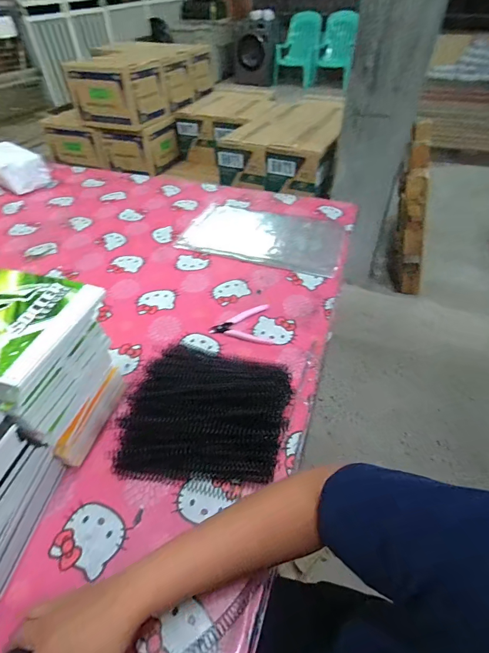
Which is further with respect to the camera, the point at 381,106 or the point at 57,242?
the point at 381,106

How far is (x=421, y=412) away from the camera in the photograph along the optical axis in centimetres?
145.4

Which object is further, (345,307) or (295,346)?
(345,307)

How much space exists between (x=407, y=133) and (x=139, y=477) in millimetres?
1783

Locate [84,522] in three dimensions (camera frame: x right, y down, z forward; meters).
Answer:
(-0.203, 0.249, 0.437)

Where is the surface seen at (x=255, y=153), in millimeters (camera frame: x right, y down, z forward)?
(57, -861, 1714)

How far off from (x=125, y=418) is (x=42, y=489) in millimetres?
127

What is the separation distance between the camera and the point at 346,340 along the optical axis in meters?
1.876

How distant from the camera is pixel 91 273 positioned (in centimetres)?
79.9

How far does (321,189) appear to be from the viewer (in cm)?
176.6

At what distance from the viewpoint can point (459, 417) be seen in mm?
1376

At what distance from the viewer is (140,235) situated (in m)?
0.920

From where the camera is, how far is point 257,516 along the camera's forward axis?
363 mm

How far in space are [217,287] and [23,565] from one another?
1.781ft

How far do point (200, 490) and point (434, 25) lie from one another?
5.899ft

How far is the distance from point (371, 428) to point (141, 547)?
47.56 inches

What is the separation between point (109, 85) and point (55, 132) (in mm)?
578

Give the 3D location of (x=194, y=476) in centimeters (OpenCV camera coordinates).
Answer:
(-6.8, 20.5, 46.9)

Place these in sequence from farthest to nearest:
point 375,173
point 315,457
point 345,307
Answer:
point 345,307
point 375,173
point 315,457

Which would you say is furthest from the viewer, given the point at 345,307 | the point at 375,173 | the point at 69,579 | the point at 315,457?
the point at 345,307

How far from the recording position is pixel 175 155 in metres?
2.355

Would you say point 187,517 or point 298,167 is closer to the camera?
point 187,517

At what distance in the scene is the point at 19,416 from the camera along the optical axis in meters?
0.358
